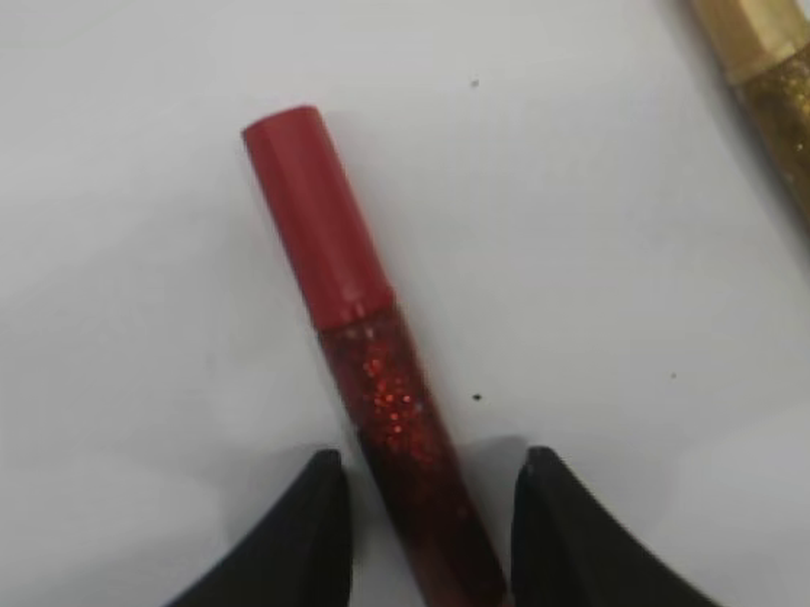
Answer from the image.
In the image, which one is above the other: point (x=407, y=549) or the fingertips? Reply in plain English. The fingertips appear above point (x=407, y=549) in the image.
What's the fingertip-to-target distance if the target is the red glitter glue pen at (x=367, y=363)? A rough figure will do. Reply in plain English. It measures 1 inch.
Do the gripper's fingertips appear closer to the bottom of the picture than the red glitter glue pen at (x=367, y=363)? Yes.
